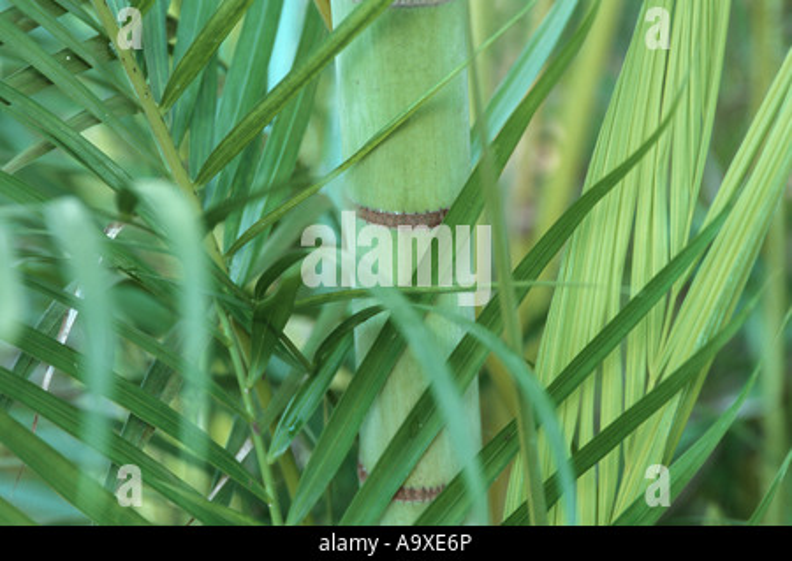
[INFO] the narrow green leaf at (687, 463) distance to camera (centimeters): 70
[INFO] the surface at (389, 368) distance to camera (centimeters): 71
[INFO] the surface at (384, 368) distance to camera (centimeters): 71
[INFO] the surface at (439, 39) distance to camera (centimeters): 68
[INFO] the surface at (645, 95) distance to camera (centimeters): 73
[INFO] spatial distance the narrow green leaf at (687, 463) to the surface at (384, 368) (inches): 6
